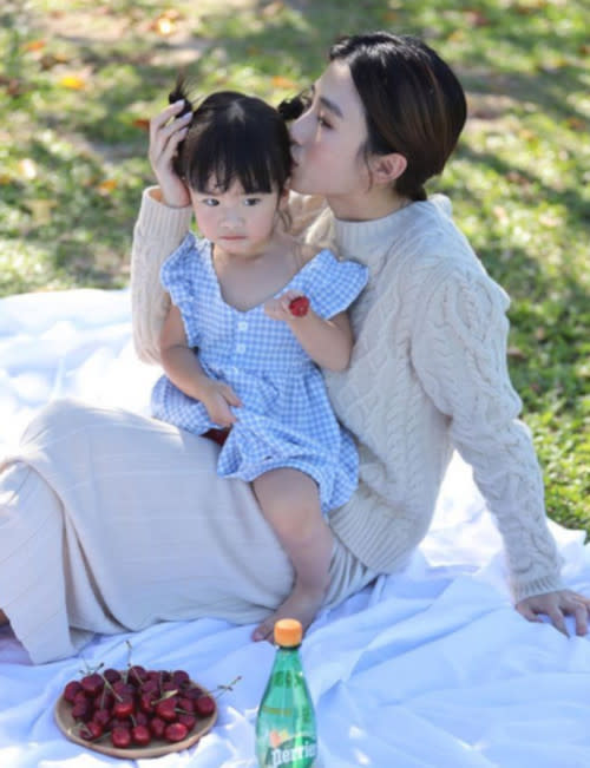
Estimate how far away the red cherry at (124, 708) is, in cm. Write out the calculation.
Opposite edges: (112, 708), (134, 708)
True span ≈ 4.8 cm
Span in the image = 134 − 112 = 22 px
Focal length ≈ 1280 px
Depth = focal length × true span / span in the image = 1280 × 4.8 / 22 = 279.3 cm
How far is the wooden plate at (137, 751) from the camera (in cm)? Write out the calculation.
Opposite edges: (53, 713), (212, 728)
True span ≈ 36.0 cm
Span in the image = √((212 − 53)² + (728 − 713)²) = 160 px
Depth = focal length × true span / span in the image = 1280 × 36.0 / 160 = 288.0 cm
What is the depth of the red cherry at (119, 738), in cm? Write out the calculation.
Opposite edges: (121, 725), (121, 748)
True span ≈ 5.2 cm
Span in the image = 748 − 725 = 23 px
Depth = focal length × true span / span in the image = 1280 × 5.2 / 23 = 289.4 cm
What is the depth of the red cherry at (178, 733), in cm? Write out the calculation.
Opposite edges: (165, 732), (188, 732)
True span ≈ 5.3 cm
Span in the image = 188 − 165 = 23 px
Depth = focal length × true span / span in the image = 1280 × 5.3 / 23 = 295.0 cm
